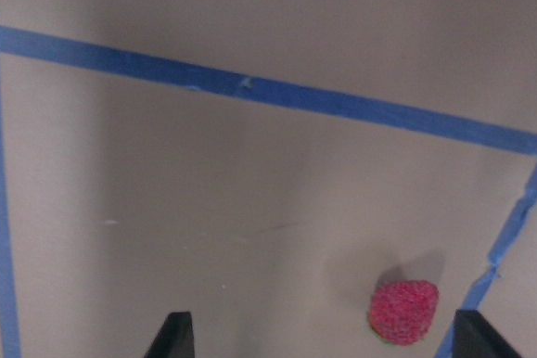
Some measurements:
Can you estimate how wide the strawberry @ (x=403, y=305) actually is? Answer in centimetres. 2.9 cm.
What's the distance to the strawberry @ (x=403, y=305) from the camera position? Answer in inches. 7.9 in.
